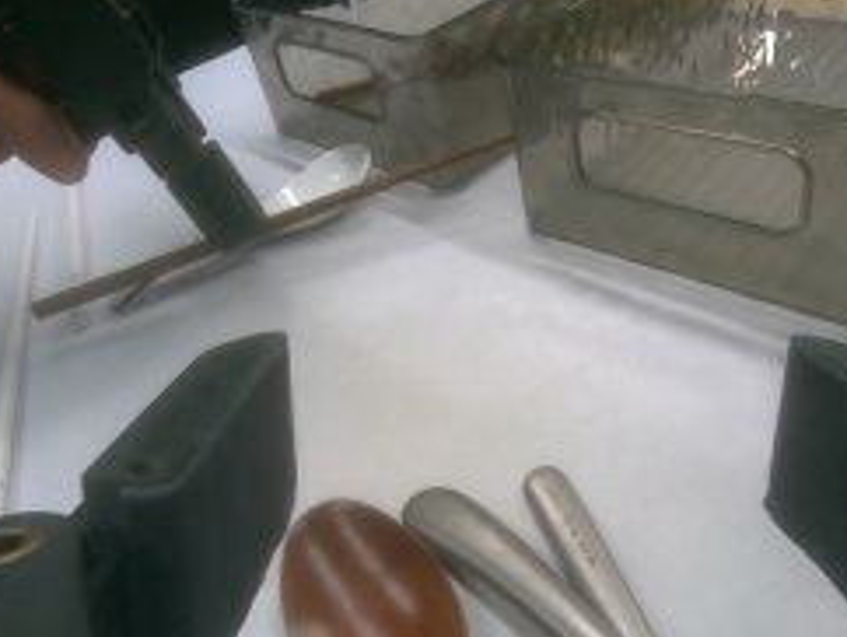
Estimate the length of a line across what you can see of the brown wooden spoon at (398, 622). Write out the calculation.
Physical size: about 4.3 cm
Edge pixels: (285, 626), (464, 620)
Size in the image = sqrt((464 - 285)^2 + (626 - 620)^2) = 179 px
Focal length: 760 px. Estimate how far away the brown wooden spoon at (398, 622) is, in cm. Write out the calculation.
Depth = focal length * physical size / size in the image = 760 * 4.3 / 179 = 18.3 cm
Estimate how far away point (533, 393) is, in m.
0.256
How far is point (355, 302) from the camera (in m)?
0.310
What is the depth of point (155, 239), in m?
0.375
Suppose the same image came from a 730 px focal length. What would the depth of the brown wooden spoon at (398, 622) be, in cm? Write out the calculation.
Depth = focal length * physical size / size in the image = 730 * 4.3 / 179 = 17.5 cm
